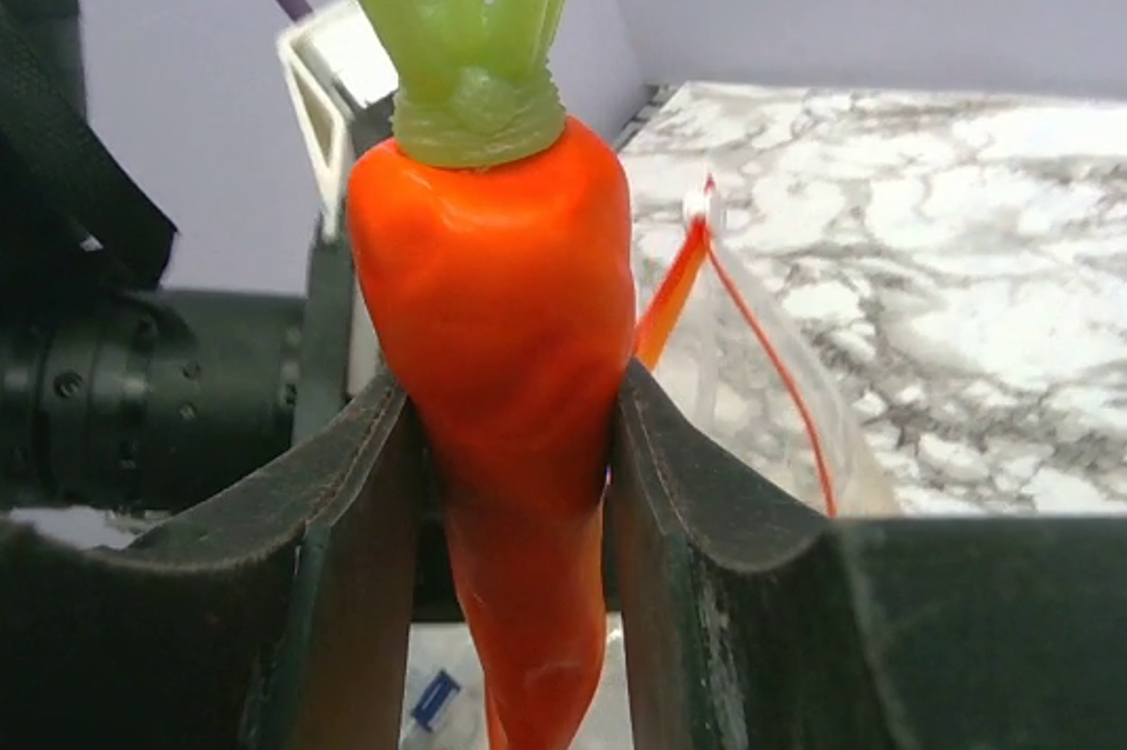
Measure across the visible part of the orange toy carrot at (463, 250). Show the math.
Actual size ≈ 3.6 cm
Opposite edges: (358, 273), (628, 216)
Apparent size = √((628 − 358)² + (273 − 216)²) = 276 px
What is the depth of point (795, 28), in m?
0.750
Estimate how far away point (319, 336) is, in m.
0.185
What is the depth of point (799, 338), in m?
0.548
